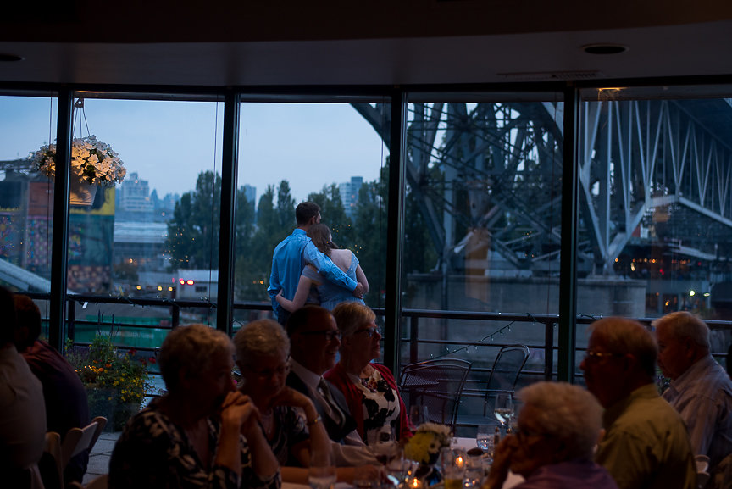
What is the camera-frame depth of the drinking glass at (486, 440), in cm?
344.7
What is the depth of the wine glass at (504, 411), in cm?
347.3
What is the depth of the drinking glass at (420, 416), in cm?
322.5
